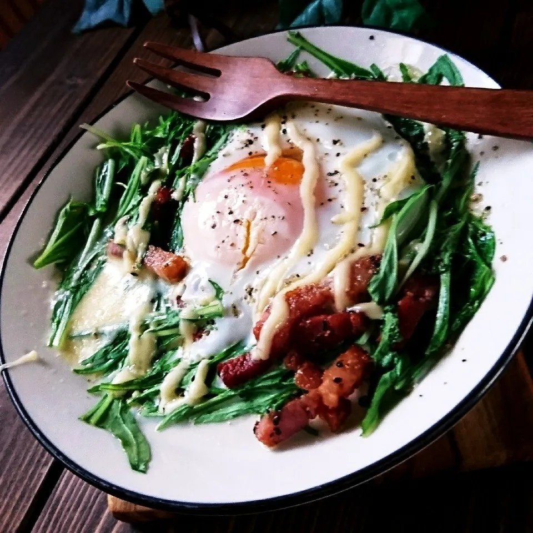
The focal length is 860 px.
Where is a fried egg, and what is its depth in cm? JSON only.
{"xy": [288, 209], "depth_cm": 31.3}
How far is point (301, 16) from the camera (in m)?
0.380
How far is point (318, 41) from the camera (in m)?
0.356
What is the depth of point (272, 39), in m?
0.367
